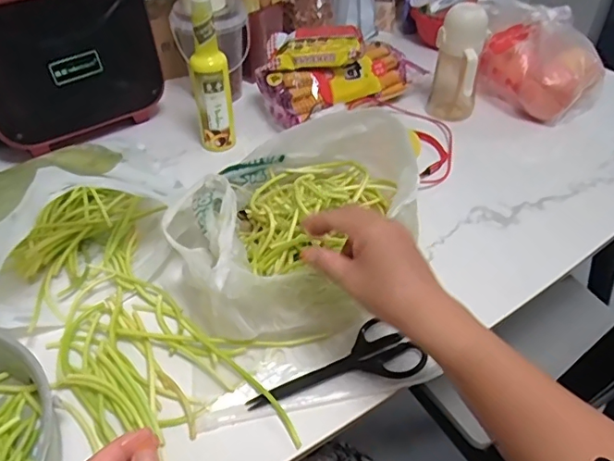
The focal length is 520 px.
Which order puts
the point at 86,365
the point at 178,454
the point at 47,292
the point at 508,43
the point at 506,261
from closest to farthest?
1. the point at 178,454
2. the point at 86,365
3. the point at 47,292
4. the point at 506,261
5. the point at 508,43

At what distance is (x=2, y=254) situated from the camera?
0.493 metres

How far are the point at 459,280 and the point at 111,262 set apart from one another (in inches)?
16.73

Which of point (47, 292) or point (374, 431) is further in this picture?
point (374, 431)

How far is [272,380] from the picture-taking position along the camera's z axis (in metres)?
0.486

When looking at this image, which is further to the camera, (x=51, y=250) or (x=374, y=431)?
(x=374, y=431)

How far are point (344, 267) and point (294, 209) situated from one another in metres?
0.152

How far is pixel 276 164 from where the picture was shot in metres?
0.618

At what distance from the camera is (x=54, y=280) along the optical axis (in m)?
0.585

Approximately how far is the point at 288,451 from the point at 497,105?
67.8 centimetres

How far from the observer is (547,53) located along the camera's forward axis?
826mm

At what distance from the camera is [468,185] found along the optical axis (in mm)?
871

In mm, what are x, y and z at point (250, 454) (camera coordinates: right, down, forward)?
(-49, 194, 447)

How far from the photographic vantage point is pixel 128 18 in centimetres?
75.0

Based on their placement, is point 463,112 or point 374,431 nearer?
point 463,112

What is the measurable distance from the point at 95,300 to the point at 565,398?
0.461m

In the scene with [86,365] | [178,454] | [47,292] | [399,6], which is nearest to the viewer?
[178,454]

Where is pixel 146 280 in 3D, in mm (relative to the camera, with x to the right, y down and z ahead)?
(-178, 56, 573)

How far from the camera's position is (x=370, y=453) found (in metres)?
1.143

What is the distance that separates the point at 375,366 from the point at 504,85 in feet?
1.864

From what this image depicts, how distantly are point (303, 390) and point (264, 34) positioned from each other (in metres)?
0.687

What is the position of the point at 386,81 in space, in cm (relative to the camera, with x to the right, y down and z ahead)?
(13.6, -25.5, 89.1)

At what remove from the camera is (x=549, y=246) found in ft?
2.125
